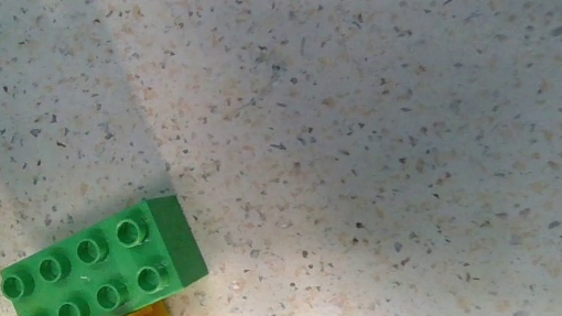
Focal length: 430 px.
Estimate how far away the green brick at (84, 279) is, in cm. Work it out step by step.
Physical size ≈ 6.5 cm
Edge pixels: (16, 309), (191, 233)
Size in pixels = √((191 − 16)² + (309 − 233)²) = 191 px
Distance = focal length × physical size ÷ size in pixels = 430 × 6.5 ÷ 191 = 14.6 cm
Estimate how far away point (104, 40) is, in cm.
15.8
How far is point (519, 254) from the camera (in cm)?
13.6
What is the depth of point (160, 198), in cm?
14.5
